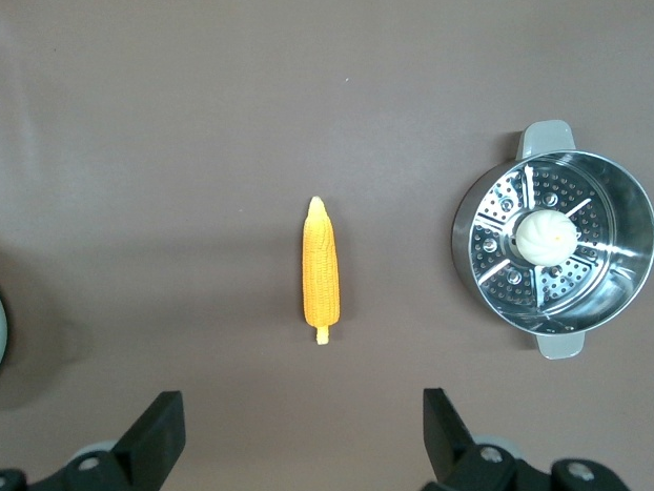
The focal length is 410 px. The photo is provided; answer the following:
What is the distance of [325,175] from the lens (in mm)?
576

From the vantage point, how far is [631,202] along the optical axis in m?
0.528

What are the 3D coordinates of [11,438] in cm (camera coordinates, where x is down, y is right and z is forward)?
(30.4, -49.6, 63.8)

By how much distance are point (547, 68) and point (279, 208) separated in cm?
41.7

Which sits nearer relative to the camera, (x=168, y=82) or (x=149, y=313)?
(x=168, y=82)

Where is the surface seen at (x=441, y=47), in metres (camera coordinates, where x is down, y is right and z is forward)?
(-0.269, 0.155, 0.550)

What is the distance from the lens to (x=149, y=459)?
0.398 feet

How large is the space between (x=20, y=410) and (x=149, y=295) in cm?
28.2

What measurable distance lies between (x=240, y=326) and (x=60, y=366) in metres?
0.288

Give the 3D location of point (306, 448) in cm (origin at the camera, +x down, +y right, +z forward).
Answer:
(31.7, -3.2, 63.0)

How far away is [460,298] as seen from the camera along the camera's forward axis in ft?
1.951

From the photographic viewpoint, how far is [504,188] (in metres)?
0.574

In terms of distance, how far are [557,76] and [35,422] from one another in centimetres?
92.9

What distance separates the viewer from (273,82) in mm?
561

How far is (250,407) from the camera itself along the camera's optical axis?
624 millimetres

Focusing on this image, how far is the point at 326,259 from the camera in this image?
55.1cm

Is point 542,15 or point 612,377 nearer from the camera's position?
point 542,15

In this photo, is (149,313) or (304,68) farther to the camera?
(149,313)

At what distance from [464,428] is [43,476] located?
2.571ft

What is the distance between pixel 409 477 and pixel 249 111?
60.5cm

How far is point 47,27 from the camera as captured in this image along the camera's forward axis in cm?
55.8
